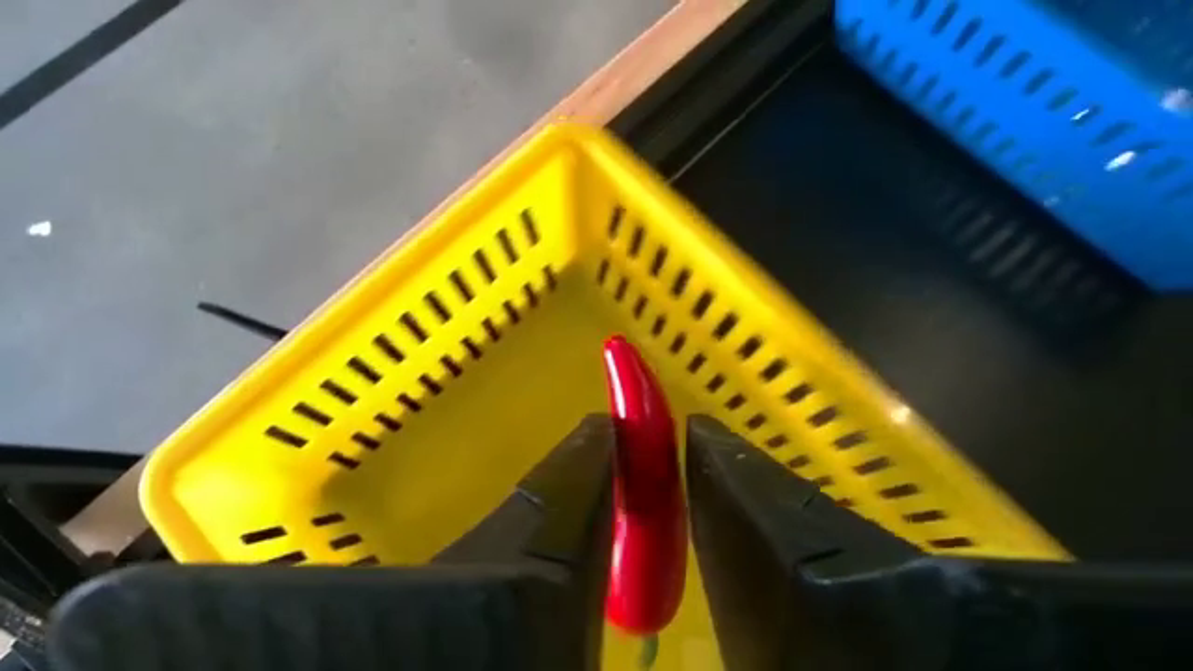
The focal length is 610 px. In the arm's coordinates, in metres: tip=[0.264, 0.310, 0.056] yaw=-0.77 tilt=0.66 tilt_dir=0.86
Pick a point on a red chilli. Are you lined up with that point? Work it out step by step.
Red chilli: pixel (640, 474)
Spot straight below the gripper: (656, 445)
Offset right in the image ≈ -0.003 m
Offset up in the image ≈ -0.006 m
Image right, in the arm's axes = (cos(yaw), sin(yaw)) = (cos(-0.77), sin(-0.77)) = (0.718, -0.696)
Image up, in the arm's axes = (-sin(yaw), cos(yaw)) = (0.696, 0.718)
Move = offset right × image right + offset up × image up = -0.003 × (0.718, -0.696) + (-0.006) × (0.696, 0.718) = (-0.006, -0.002) m
New position = tip + move = (0.264, 0.310) + (-0.006, -0.002) = (0.258, 0.308) m
Distance to move = √((-0.006)² + (-0.002)²) = 0.006 m
Lined up (within 0.02 m)? 0.006 < 0.02, so yes
